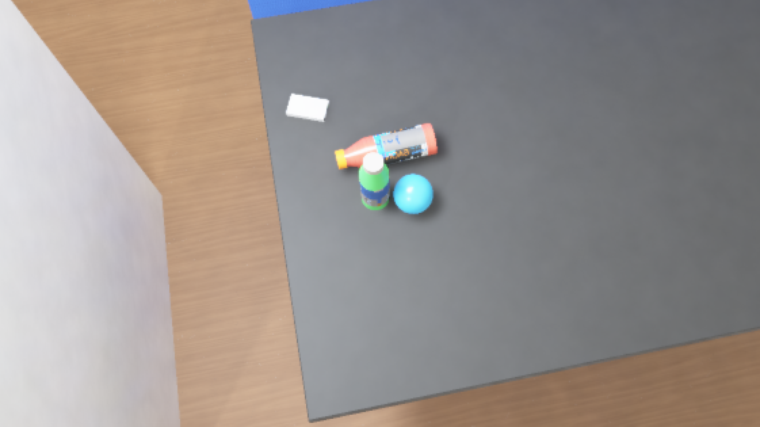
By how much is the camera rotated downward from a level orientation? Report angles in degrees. 69
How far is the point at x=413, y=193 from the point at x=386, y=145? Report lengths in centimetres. 9.5
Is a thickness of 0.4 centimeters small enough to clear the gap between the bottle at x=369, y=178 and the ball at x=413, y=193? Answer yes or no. Yes
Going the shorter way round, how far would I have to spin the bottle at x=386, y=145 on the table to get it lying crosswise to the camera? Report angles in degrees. 14
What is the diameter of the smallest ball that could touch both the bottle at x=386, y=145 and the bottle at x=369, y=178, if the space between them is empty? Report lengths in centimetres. 1.9
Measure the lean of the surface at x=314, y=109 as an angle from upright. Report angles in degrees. 89
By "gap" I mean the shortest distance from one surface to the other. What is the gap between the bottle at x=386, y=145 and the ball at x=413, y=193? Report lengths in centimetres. 3.2
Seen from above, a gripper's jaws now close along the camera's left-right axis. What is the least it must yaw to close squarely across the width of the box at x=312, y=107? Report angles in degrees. 76
